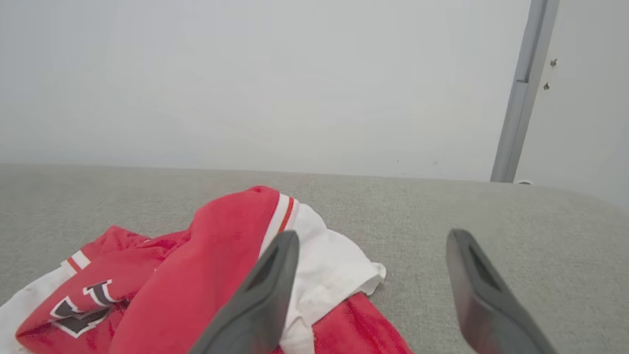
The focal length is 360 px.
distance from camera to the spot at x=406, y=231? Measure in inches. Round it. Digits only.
12
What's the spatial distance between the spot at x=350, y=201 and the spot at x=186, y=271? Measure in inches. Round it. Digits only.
8
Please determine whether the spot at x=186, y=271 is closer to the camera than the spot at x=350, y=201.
yep
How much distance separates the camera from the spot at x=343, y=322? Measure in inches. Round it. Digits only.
8
